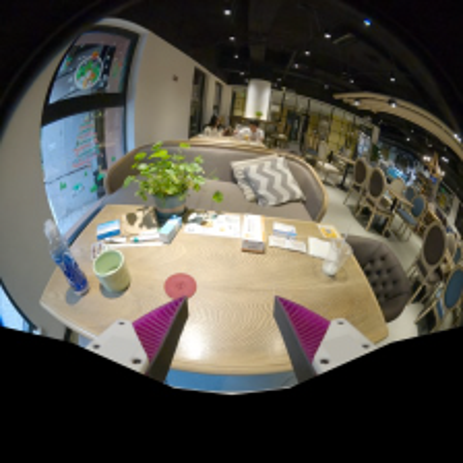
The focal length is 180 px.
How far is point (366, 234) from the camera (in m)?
2.143
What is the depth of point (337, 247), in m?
0.510
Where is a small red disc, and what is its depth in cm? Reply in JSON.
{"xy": [180, 284], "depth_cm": 47.0}
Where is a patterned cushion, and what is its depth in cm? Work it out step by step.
Pixel: (269, 178)
Endpoints: (241, 186), (292, 177)
Apparent span = √((292 − 241)² + (186 − 177)²) = 52 px
True span ≈ 43.1 cm
Depth = focal length × true span ÷ apparent span = 180 × 43.1 ÷ 52 = 149.2 cm
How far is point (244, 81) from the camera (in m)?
4.256
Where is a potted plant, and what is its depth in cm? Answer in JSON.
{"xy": [166, 180], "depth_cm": 58.7}
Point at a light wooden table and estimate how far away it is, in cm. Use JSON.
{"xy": [238, 280], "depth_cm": 50.7}
